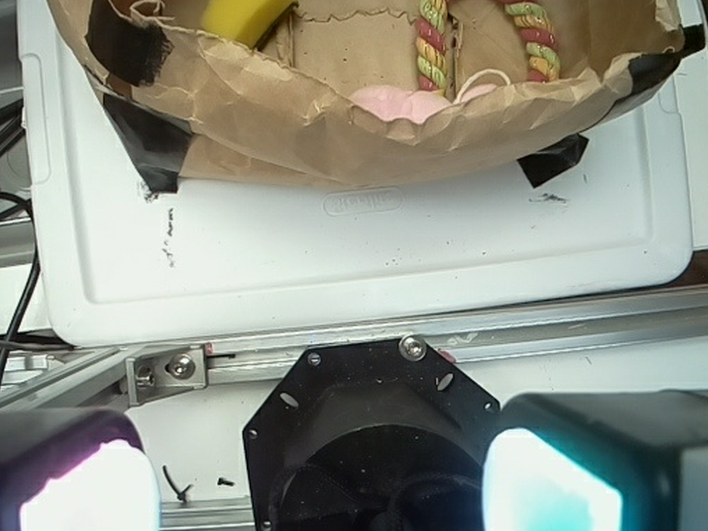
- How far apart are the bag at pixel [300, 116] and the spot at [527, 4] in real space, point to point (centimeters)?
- 20.0 centimeters
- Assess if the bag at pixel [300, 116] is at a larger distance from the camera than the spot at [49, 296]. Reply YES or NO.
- NO
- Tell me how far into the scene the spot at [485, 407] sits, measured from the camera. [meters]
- 0.264 meters
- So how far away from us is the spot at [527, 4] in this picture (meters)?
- 0.276 meters
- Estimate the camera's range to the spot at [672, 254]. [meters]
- 0.296 meters
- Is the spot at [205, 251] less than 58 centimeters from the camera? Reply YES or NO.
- YES
